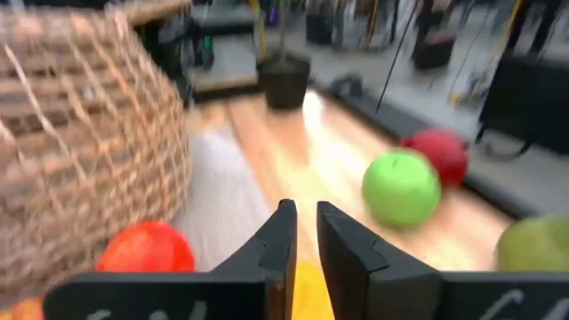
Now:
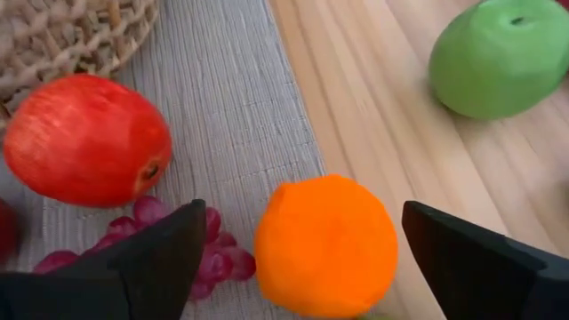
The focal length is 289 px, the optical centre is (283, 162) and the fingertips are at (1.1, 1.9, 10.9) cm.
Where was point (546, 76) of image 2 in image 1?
[423, 189]
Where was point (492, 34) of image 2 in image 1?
[385, 173]
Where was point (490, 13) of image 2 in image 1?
[380, 164]
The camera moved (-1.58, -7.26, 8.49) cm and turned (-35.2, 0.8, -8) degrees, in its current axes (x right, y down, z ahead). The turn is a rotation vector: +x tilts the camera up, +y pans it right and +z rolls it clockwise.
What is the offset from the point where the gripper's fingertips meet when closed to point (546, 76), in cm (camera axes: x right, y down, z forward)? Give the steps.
Match in image 1: (423, 189)
Lens distortion: small
Without the rotation = (423, 189) rotated by (35.2, -0.8, 8) degrees = (443, 21)
Shift in x = 443 - 546 = -103 px
Pixels from centre = 443 - 283 = 160 px
Depth = (focal length × move right - pixels from centre × move ahead) / shift = (289 × (-1.58) - 160 × 8.49) / (-103) = (-456.62 - 1358.4) / (-103) = -1815.02 / (-103) = 17.6 cm
Right of the camera ≈ 16.2 cm
Down from the camera ≈ -5.4 cm
Offset = (right, down, depth) - fingertips = (16.2, -5.4, 17.6) - (1.1, 1.9, 10.9) = (15.1, -7.3, 6.7) cm
Would the fingertips close on that exact spot? no
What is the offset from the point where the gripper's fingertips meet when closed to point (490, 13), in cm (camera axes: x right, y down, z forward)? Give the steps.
Match in image 1: (380, 164)
Lens distortion: small
Without the rotation = (380, 164) rotated by (35.2, -0.8, 8) degrees = (407, -20)
Shift in x = 407 - 490 = -83 px
Pixels from centre = 407 - 283 = 124 px
Depth = (focal length × move right - pixels from centre × move ahead) / shift = (289 × (-1.58) - 124 × 8.49) / (-83) = (-456.62 - 1052.76) / (-83) = -1509.38 / (-83) = 18.2 cm
Right of the camera ≈ 13.2 cm
Down from the camera ≈ -9.5 cm
Offset = (right, down, depth) - fingertips = (13.2, -9.5, 18.2) - (1.1, 1.9, 10.9) = (12.1, -11.4, 7.3) cm
Would the fingertips close on that exact spot? no
